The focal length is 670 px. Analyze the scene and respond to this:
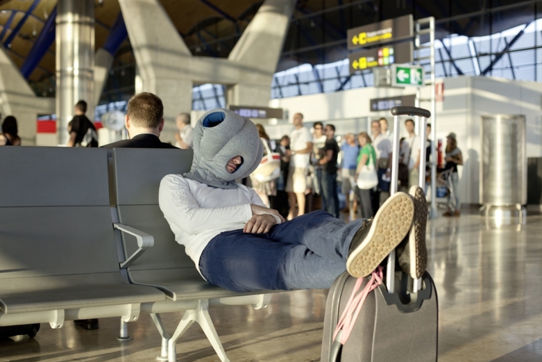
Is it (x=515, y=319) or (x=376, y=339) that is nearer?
(x=376, y=339)

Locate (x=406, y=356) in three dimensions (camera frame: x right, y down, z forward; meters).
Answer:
(0.43, 0.56, 2.15)

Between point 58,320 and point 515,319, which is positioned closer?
point 58,320

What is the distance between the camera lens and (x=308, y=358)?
3217 millimetres

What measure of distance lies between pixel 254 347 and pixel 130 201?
38.7 inches

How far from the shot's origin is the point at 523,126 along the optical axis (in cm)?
1238

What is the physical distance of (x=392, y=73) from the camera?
12.5 meters

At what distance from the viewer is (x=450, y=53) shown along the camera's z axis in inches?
1014

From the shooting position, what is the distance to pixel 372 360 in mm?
2063

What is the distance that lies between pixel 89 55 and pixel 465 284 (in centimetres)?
1503

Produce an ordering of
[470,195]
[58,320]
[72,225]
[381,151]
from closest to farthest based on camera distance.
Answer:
[58,320]
[72,225]
[381,151]
[470,195]

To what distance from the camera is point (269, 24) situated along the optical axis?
1797 cm

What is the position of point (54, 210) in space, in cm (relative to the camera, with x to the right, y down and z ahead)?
(-97, 13, 301)

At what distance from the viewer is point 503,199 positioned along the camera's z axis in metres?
12.4

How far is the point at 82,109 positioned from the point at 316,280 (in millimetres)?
6070

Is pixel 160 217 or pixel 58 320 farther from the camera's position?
pixel 160 217

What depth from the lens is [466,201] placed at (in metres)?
16.7

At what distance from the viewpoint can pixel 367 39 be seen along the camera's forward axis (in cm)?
1386

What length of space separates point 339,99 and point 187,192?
15247mm

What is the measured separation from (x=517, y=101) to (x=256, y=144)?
1556 centimetres

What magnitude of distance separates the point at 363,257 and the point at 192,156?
5.03 ft

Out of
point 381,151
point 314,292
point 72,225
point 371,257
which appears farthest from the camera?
point 381,151

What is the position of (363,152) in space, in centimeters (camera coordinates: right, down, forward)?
(137, -42, 991)
